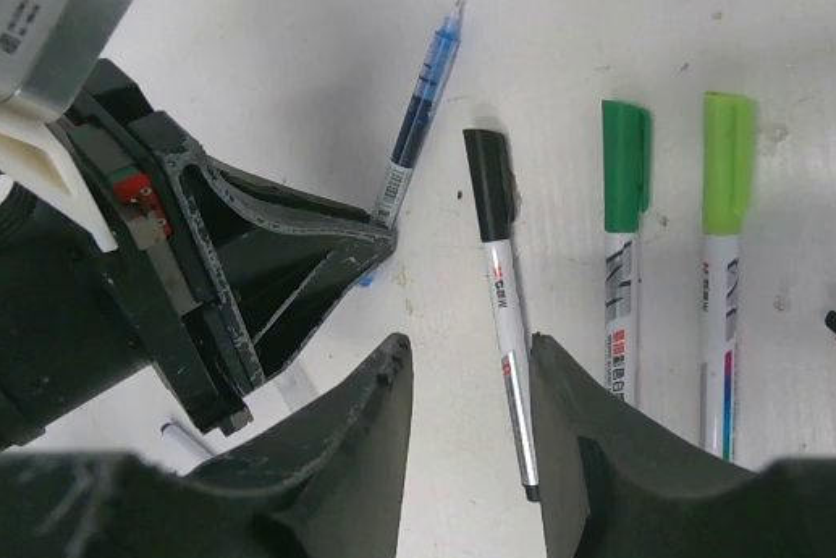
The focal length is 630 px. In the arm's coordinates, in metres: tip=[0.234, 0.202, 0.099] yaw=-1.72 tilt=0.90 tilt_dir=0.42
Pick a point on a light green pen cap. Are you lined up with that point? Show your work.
Light green pen cap: at (728, 110)
Where the gripper would land if lowered vertically: (599, 300)
Gap right in the picture ≈ 0.039 m
Gap up in the picture ≈ 0.059 m
Picture right, in the arm's axes = (cos(yaw), sin(yaw)) = (cos(-1.72), sin(-1.72)) = (-0.149, -0.989)
Picture up, in the arm's axes = (-sin(yaw), cos(yaw)) = (0.989, -0.149)
Move = gap right · picture right + gap up · picture up = 0.039 · (-0.149, -0.989) + 0.059 · (0.989, -0.149) = (0.053, -0.047) m
Target = tip + move = (0.234, 0.202) + (0.053, -0.047) = (0.287, 0.155) m
Distance to move = √(0.053² + (-0.047)²) = 0.071 m
Lined up (within 0.02 m)? 0.071 ≥ 0.02, so no
